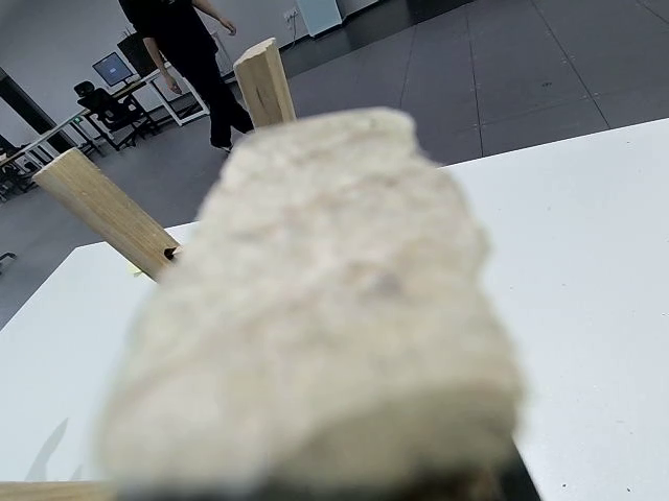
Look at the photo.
Query: Estimate the camera's range to point (662, 102). No need to be exact.
Result: About 121 centimetres.
Query: How far away does point (521, 246) sit from the point where this was shot? No need to be exact.
Result: Depth: 30 centimetres.
Query: Depth to point (313, 466), please. No need to be exact.
Result: The depth is 4 centimetres.
Query: what depth is point (555, 270) at
No need to be exact.
Result: The depth is 27 centimetres.
Query: I want to know how far point (230, 394) is from the camera. No need to be exact.
Result: Roughly 5 centimetres from the viewpoint.
Query: How distant is point (313, 466) from point (521, 246)? No need to be exact.
Result: Approximately 31 centimetres.
Query: How far back from the lens is point (513, 63)? No need to be exact.
Result: 185 centimetres.
